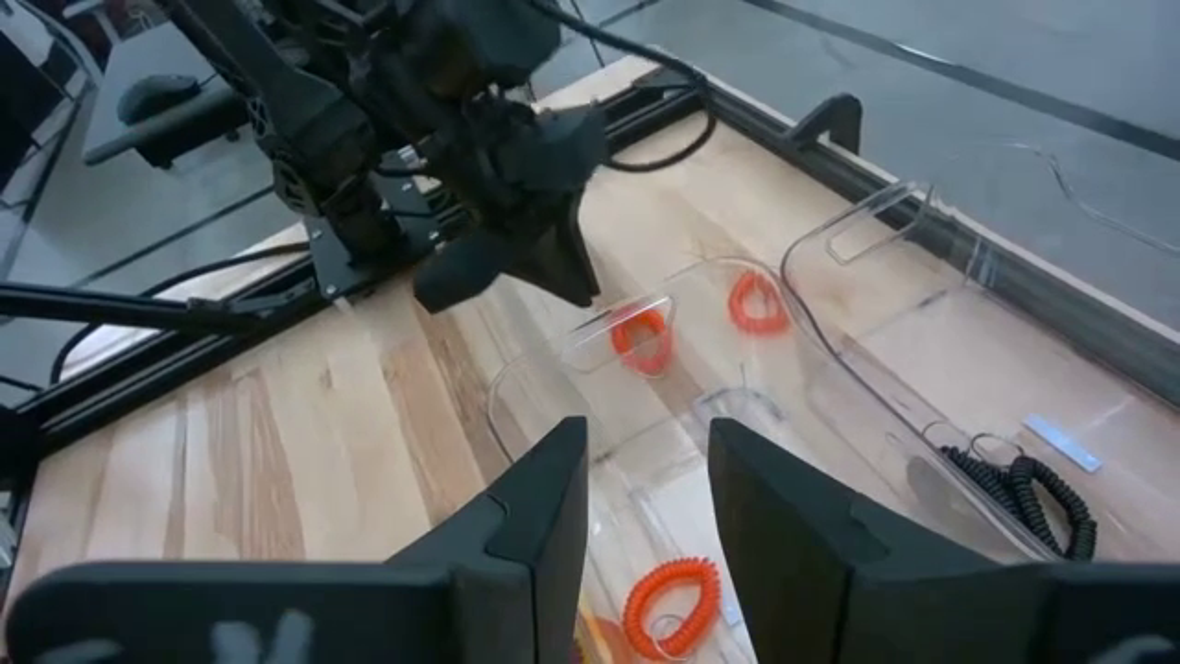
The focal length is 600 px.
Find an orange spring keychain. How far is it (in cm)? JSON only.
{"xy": [771, 323], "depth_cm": 42.6}
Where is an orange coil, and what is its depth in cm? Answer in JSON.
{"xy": [690, 570], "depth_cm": 32.7}
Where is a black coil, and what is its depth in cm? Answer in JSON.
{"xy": [1005, 486], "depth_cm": 30.7}
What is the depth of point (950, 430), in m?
0.345
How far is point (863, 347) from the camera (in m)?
0.396
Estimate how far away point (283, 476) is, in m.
0.454
